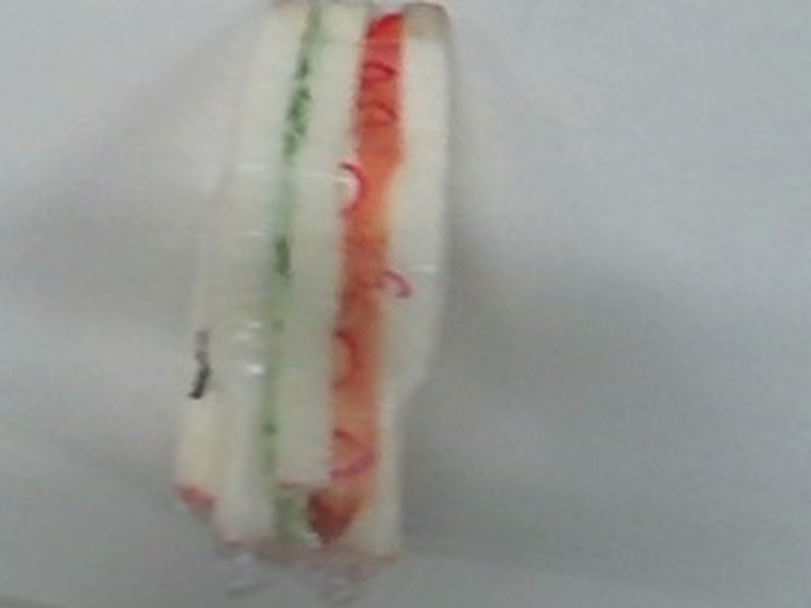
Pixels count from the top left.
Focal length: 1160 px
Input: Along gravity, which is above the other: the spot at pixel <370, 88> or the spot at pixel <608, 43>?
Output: the spot at pixel <370, 88>
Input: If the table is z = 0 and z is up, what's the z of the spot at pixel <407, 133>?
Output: around 0.048 m
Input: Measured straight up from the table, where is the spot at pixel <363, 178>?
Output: around 0.061 m
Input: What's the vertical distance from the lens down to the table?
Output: around 0.317 m
